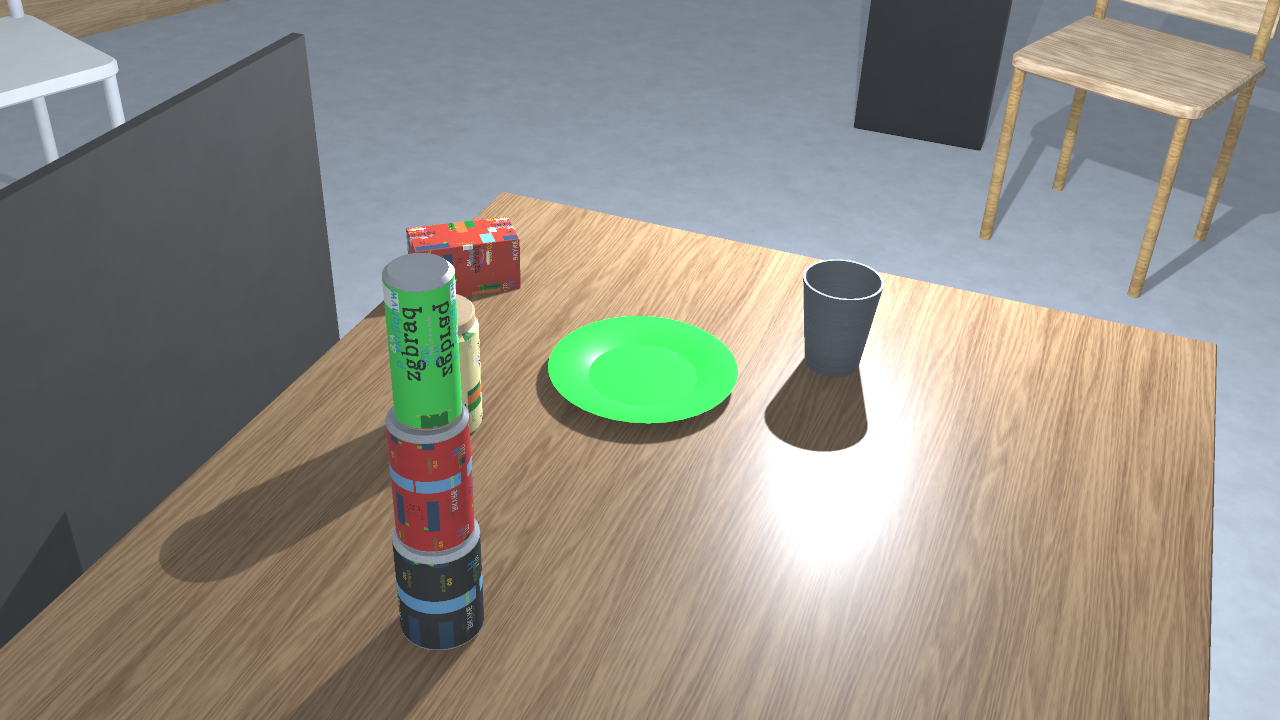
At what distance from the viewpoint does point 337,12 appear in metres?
4.278

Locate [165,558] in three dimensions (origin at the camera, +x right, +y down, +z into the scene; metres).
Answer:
(-0.446, 0.187, 1.198)

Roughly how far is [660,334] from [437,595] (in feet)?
1.797

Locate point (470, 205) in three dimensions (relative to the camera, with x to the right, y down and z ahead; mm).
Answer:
(-419, -382, 3150)

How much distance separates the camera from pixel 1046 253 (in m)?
3.046

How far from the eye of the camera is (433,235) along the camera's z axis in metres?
1.586

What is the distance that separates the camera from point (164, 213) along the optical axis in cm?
165.6

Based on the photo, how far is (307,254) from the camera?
1.995 metres

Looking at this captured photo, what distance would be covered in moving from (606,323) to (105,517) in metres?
0.728

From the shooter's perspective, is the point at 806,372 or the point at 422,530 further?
the point at 806,372

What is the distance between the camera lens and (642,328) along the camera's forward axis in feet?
5.044

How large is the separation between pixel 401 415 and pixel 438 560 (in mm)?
140

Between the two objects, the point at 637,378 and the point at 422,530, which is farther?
the point at 637,378

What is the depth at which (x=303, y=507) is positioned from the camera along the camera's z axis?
1.264m

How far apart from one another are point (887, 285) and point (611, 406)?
46.5 centimetres

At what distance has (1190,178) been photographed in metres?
3.422

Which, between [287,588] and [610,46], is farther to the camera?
[610,46]
